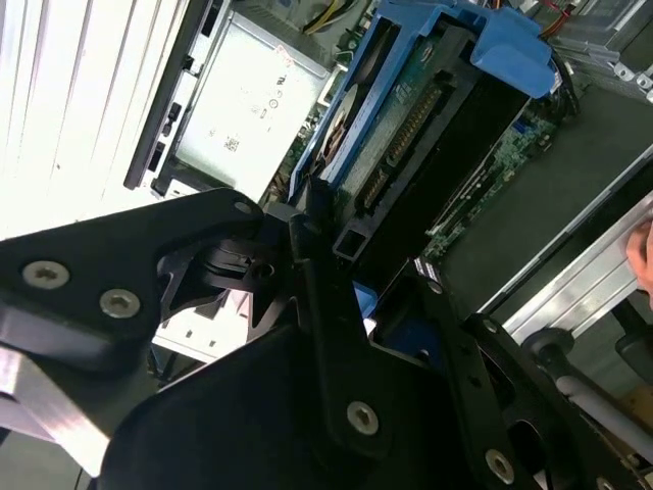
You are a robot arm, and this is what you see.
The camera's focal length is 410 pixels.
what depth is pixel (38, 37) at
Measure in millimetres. 424
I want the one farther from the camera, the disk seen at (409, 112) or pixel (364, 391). disk seen at (409, 112)
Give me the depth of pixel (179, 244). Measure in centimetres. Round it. 9
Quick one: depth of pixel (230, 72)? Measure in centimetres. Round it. 29
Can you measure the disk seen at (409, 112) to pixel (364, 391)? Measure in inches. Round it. 3
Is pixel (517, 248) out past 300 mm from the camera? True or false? true
